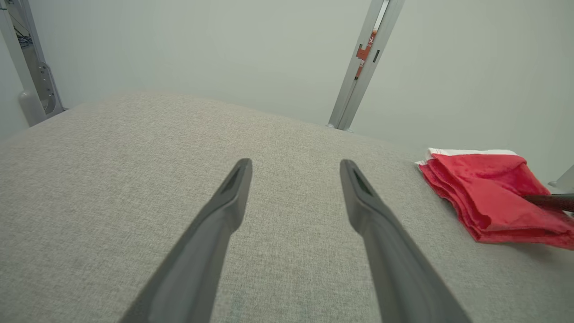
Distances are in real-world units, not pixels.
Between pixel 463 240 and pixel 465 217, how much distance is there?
0.028m

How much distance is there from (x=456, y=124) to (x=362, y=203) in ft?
2.840

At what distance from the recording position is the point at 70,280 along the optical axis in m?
0.141

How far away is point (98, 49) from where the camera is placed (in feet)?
2.197

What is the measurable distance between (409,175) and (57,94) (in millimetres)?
1131

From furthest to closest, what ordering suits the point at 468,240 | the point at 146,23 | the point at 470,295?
the point at 146,23 > the point at 468,240 > the point at 470,295

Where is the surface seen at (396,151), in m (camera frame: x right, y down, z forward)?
(0.202, -0.004, 0.403)

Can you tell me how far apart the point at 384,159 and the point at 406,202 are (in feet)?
0.332

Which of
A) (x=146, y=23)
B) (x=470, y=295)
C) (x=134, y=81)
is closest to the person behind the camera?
(x=470, y=295)

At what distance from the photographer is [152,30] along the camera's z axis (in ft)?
2.078

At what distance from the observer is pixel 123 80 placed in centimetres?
72.1

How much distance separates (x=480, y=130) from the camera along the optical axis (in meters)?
0.739

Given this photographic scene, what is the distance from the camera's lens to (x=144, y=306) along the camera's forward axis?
0.159ft

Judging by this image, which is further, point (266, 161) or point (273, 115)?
point (273, 115)

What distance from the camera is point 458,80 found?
0.653m

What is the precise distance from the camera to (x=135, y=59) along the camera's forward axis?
26.84 inches

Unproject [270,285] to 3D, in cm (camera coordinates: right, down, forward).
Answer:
(-1.3, 10.2, 16.7)

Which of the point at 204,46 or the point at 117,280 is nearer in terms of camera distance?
the point at 117,280

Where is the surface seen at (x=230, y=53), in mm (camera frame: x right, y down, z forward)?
(-173, -305, 658)

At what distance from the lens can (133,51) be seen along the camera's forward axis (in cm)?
66.8

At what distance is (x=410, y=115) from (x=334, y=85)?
283mm

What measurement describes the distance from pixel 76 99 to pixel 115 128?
74.9 centimetres

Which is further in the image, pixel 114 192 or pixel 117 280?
pixel 114 192
